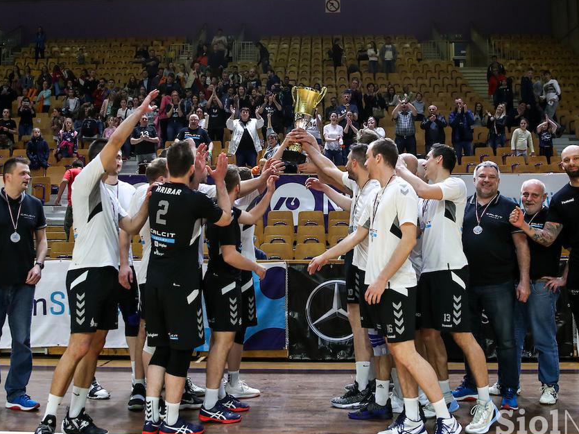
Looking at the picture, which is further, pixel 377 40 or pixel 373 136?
pixel 377 40

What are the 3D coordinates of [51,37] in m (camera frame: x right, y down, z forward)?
(-9.93, -7.49, 25.02)

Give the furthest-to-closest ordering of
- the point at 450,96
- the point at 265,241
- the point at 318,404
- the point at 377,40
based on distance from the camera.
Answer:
the point at 377,40 → the point at 450,96 → the point at 265,241 → the point at 318,404

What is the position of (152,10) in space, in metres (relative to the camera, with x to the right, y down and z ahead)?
(-5.71, -8.63, 25.02)

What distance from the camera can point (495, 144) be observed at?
1386 centimetres

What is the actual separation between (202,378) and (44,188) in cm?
705

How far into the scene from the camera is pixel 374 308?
162 inches

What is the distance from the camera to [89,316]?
4.21 metres

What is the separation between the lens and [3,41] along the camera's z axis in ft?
78.8

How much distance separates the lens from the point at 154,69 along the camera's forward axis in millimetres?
18355

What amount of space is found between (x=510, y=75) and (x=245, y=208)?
16.9 m

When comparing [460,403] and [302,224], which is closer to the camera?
[460,403]

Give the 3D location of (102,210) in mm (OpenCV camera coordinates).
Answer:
(-1372, -48, 4395)

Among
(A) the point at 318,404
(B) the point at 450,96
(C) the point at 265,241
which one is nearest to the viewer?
(A) the point at 318,404

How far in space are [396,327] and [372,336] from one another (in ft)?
2.50

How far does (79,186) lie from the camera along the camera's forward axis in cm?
425

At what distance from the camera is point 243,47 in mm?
23045

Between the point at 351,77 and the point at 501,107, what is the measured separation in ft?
20.3

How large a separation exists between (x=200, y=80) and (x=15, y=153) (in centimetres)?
514

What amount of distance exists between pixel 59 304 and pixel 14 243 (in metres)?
2.29

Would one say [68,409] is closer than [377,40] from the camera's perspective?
Yes

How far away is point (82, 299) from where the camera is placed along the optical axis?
4.22 metres

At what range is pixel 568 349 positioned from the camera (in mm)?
6776
